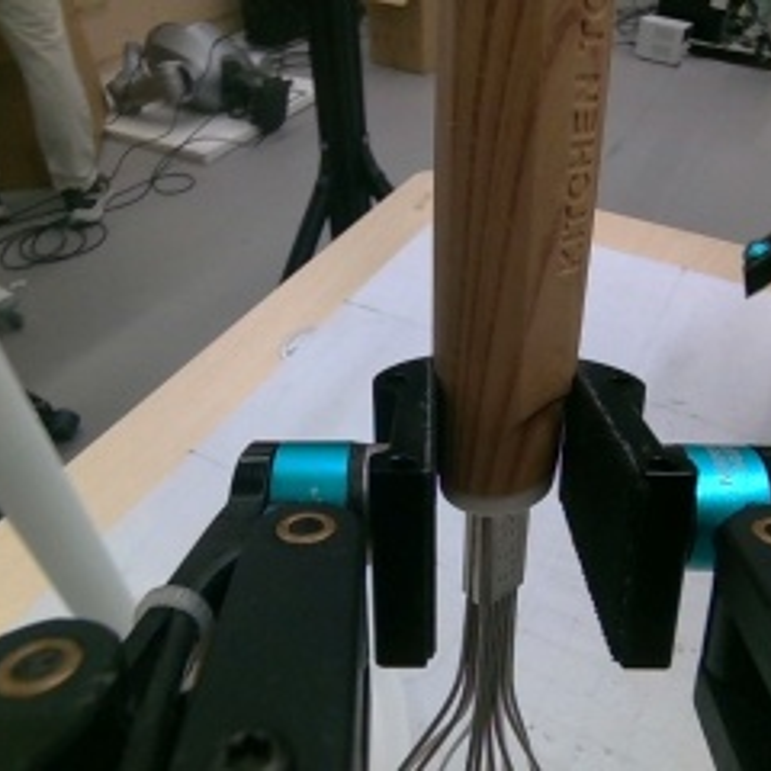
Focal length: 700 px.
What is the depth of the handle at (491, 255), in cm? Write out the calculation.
Actual size ≈ 1.8 cm
Edge pixels: (436, 254), (587, 258)
Size in the image = √((587 - 436)² + (258 - 254)²) = 151 px
Distance = focal length · actual size / size in the image = 700 · 1.8 / 151 = 8.3 cm
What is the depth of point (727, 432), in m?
0.513
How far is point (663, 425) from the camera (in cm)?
51.4
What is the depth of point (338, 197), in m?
1.535
